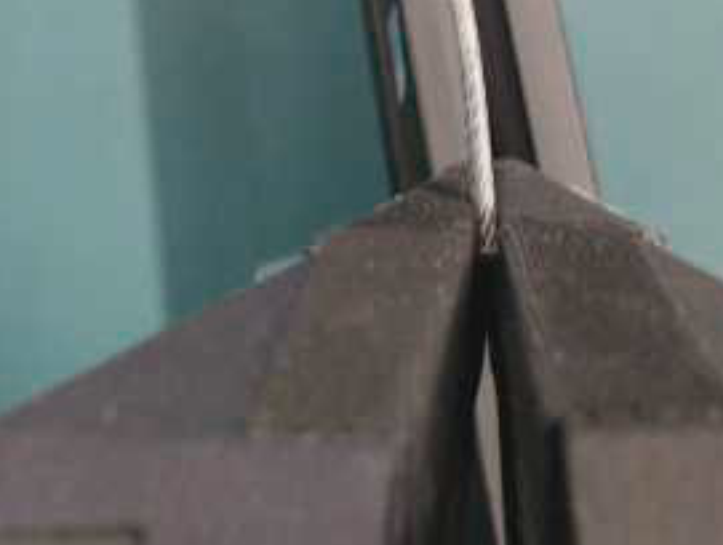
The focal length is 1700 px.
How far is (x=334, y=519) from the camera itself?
0.064m

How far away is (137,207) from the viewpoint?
22.1cm

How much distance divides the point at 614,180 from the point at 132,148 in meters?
0.066

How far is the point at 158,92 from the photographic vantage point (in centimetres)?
22.8

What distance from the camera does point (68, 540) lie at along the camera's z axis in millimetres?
64

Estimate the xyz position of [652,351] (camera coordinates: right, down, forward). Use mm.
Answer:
(14, 4, 81)

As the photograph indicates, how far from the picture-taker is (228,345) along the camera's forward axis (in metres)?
0.084

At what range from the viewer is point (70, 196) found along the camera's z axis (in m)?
0.220

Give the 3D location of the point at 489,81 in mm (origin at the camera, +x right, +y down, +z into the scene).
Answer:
(15, -22, 195)

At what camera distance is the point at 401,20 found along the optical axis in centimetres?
19.8

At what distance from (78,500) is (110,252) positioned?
0.306 ft

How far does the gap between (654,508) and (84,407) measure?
2.5 centimetres

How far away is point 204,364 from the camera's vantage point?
0.081 m

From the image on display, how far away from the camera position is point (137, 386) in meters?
0.077

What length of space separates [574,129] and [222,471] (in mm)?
132

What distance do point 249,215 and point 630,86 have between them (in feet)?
0.193

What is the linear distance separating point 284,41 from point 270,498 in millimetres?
174

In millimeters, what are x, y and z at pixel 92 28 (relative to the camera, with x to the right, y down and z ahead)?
(-36, -33, 230)
